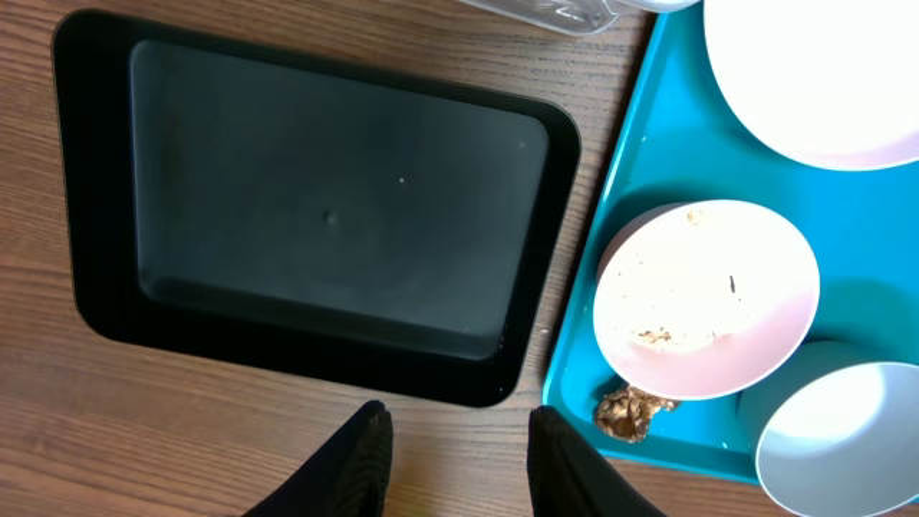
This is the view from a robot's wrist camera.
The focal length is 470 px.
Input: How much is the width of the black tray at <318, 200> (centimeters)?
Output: 18.8
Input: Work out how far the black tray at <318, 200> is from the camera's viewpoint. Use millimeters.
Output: 290
